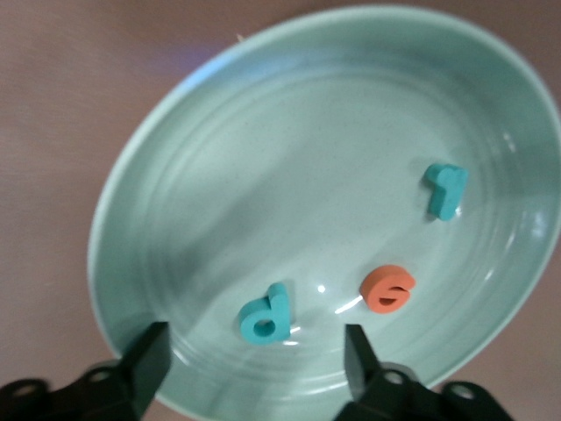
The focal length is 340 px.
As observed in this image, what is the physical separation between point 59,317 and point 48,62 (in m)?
0.110

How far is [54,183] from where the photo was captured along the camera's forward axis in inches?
5.03

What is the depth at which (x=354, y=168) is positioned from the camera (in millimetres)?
140

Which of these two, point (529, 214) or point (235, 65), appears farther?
point (529, 214)

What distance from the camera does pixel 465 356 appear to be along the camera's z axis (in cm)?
17.5

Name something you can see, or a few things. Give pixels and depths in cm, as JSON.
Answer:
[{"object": "green plate", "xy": [220, 175], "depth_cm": 13.1}]

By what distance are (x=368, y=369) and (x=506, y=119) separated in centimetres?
10.6

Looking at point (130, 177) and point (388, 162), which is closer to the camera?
point (130, 177)

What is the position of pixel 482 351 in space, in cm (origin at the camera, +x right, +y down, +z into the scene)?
(13.1, 9.2, 22.1)

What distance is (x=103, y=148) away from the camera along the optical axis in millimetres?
125

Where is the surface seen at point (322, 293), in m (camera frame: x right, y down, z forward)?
(0.019, 0.040, 0.165)

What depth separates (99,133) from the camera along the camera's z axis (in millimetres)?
123

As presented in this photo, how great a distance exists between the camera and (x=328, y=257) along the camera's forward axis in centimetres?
15.6

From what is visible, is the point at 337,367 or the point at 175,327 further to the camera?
the point at 337,367

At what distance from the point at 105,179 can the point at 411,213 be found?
12.9 centimetres

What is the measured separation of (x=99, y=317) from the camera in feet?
0.410

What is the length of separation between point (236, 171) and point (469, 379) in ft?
0.723

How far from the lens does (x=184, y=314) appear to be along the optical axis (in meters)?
0.152
